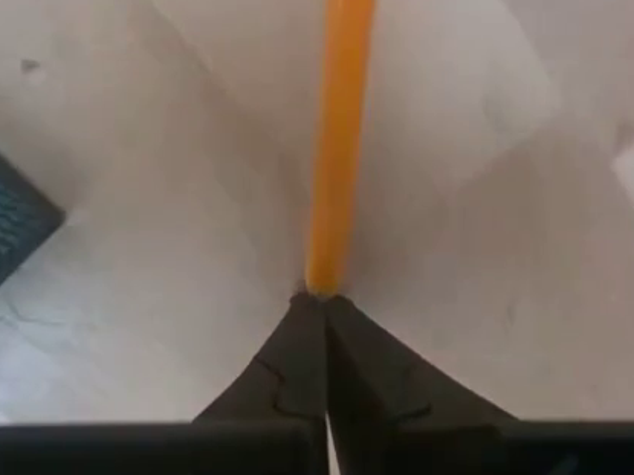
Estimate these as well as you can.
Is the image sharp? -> No, it's rather blurry.
What is the depth value of the orange pencil @ (338, 121)? [centimetres] A rough figure will do. Digits only. -> 9
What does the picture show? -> A dark gripper is at the tip of a thin orange stick-like object over a pale surface.
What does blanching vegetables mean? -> Briefly boiling, then chilling them
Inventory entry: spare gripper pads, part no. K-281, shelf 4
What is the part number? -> The part number is K-281.
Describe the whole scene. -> A blurry close-up shows a pale, marked surface with a slim orange object running down from the top edge. Dark gripper fingers meet its lower end, and the corner of a dark object shows at the left edge.
